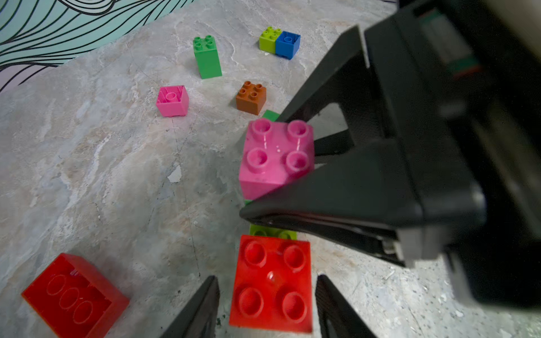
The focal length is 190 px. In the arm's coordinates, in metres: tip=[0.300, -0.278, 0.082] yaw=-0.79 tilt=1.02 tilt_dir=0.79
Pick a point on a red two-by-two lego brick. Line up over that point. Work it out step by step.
Red two-by-two lego brick: at (272, 283)
Going straight down, the gripper lands at: (267, 279)
Gap right in the image ≈ 0.002 m
Gap up in the image ≈ -0.002 m
Image right, in the arm's axes = (cos(yaw), sin(yaw)) = (cos(-0.79), sin(-0.79)) = (0.704, -0.710)
Image up, in the arm's axes = (-sin(yaw), cos(yaw)) = (0.710, 0.704)
Move = gap right · image right + gap up · image up = 0.002 · (0.704, -0.710) + (-0.002) · (0.710, 0.704) = (0.000, -0.003) m
Goal = tip + move = (0.300, -0.278) + (0.000, -0.003) = (0.300, -0.281) m
Length of the move = √(0.000² + (-0.003)²) = 0.003 m
Already lined up (within 0.02 m)? 0.003 < 0.02, so yes
